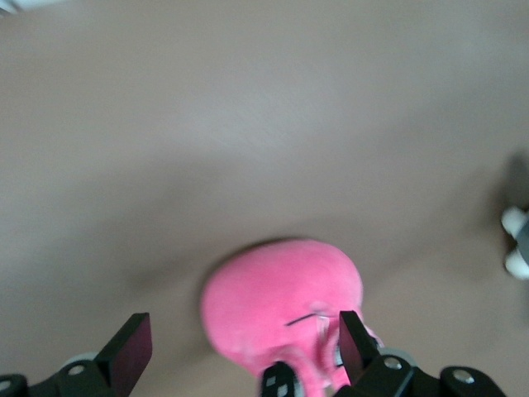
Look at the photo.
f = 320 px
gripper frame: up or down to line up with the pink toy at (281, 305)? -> Down
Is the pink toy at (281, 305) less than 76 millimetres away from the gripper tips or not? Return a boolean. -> False
